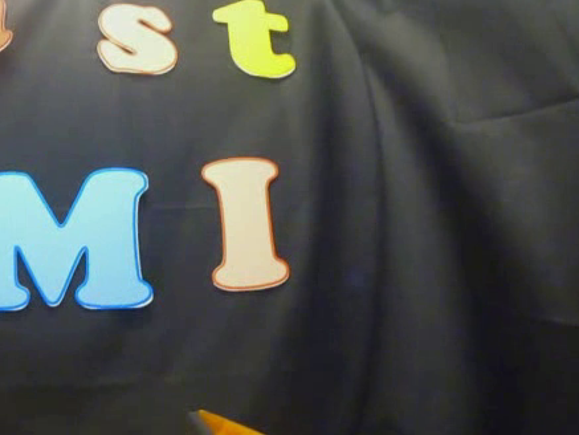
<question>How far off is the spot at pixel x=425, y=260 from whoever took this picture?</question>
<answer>approx. 87.2 cm</answer>
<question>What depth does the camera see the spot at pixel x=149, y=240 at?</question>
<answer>approx. 79.2 cm</answer>
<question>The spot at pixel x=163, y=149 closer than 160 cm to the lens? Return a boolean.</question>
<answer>true</answer>
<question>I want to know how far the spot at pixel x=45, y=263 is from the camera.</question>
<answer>approx. 69.8 cm</answer>
